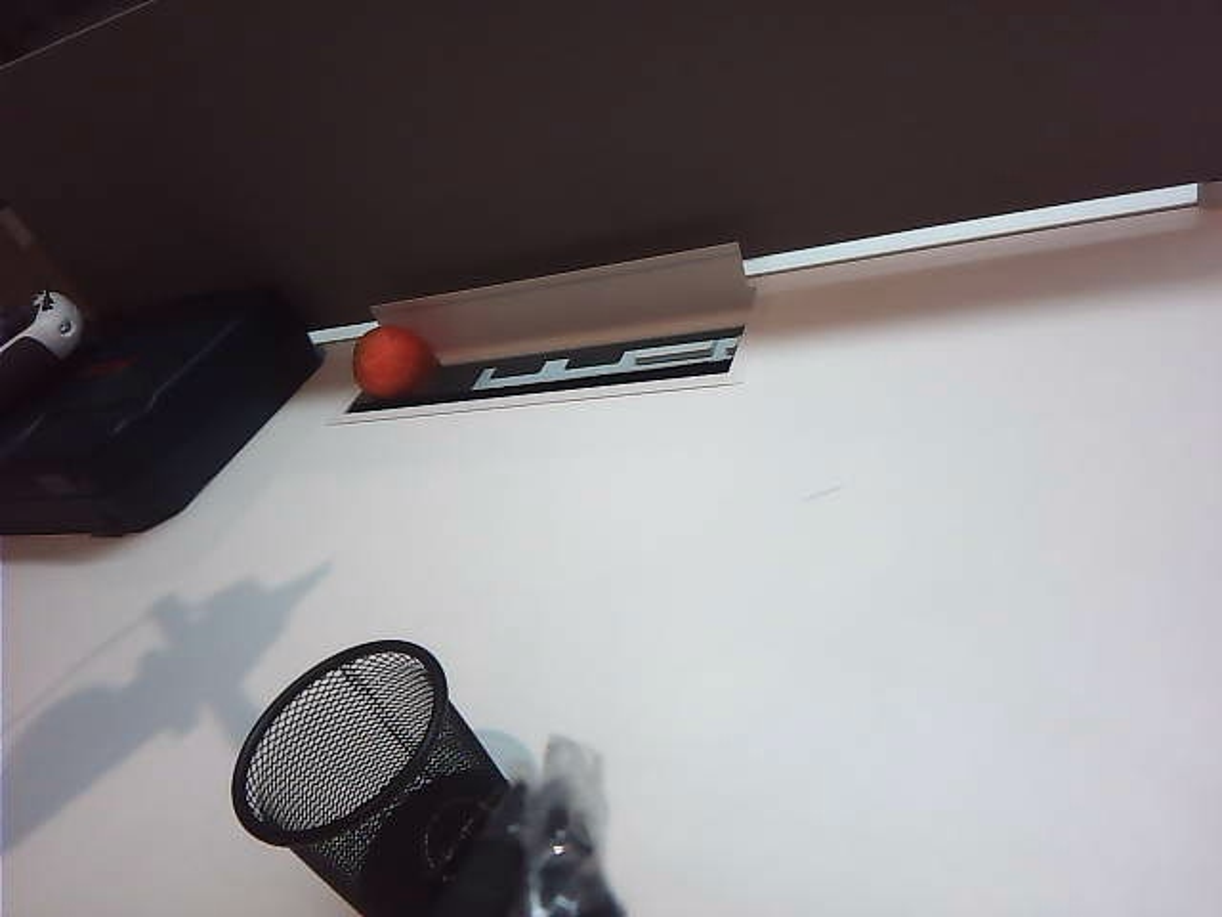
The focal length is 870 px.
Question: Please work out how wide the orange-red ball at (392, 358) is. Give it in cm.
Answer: 7.2

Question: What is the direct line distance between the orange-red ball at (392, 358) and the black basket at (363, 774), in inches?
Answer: 17.9

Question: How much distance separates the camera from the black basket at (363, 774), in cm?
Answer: 38.8

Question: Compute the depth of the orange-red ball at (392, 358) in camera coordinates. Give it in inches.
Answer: 30.3

